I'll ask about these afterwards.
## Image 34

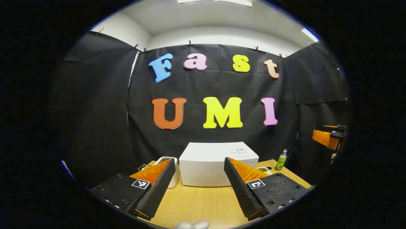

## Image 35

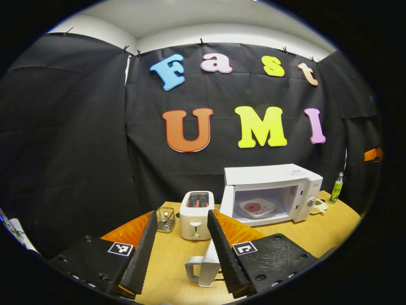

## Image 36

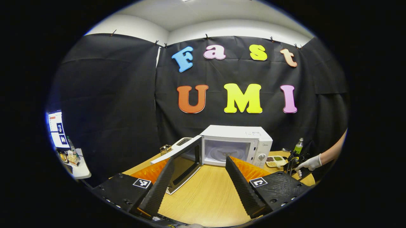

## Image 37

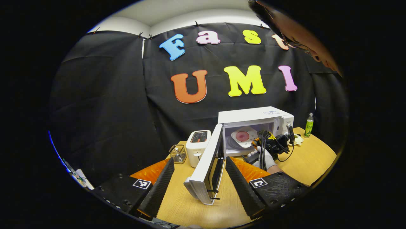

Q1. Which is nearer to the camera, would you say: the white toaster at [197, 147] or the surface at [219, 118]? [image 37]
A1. The white toaster at [197, 147] is closest.

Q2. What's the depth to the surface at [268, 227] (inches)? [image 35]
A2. Its depth is about 16.9 in.

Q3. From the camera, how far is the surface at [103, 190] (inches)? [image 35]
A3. 21.9 in.

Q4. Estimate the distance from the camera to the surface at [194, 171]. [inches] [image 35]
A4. 30.4 in from the camera.

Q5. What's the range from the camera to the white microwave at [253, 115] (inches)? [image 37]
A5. The depth is 18.2 in.

